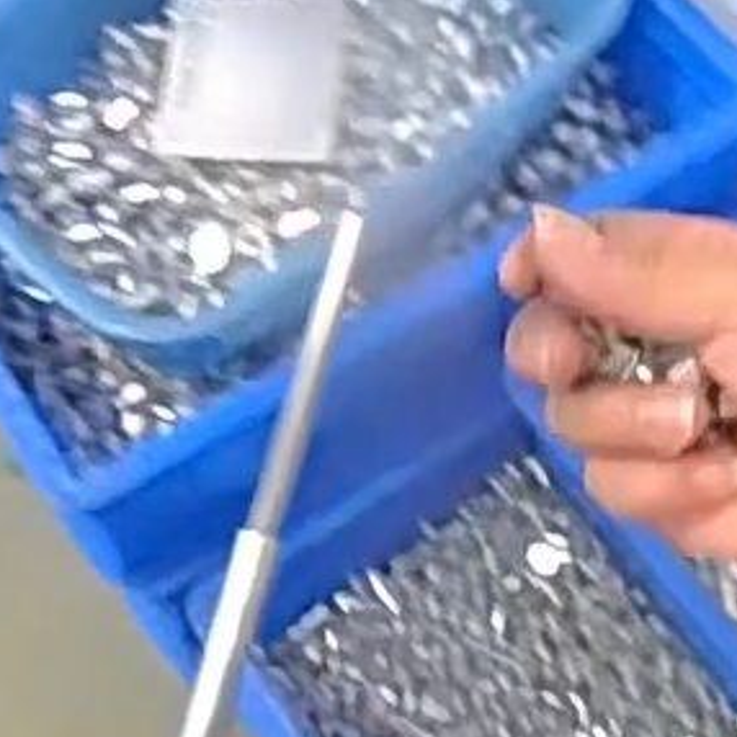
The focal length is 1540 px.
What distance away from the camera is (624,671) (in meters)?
0.809

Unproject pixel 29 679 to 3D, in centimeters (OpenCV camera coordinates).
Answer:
(-21.9, 20.1, 99.9)

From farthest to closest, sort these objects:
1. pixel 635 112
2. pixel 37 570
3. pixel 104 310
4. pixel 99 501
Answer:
1. pixel 37 570
2. pixel 635 112
3. pixel 104 310
4. pixel 99 501

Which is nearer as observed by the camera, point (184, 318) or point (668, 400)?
point (668, 400)

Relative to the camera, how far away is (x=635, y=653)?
808mm

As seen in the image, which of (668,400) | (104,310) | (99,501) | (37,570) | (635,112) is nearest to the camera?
(668,400)

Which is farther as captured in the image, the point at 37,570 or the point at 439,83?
the point at 37,570

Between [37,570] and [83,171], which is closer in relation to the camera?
[83,171]

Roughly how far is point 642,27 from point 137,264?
0.941 ft

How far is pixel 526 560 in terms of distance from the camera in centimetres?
83.8

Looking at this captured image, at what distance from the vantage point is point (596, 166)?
833mm

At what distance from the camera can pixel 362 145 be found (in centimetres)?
79.6

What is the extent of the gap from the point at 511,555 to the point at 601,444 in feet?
1.539

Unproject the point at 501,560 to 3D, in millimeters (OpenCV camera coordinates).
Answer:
(73, 105, 841)

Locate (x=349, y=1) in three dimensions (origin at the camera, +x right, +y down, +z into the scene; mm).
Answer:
(-10, -201, 846)

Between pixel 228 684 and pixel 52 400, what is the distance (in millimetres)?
416

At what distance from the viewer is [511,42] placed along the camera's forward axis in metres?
0.847

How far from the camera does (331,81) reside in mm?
809

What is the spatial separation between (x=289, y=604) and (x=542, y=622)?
13.7 centimetres

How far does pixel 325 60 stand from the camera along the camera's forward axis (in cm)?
81.2

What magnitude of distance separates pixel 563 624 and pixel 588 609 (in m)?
0.017

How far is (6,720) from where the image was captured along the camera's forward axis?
99.5cm

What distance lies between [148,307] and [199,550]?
0.398 feet
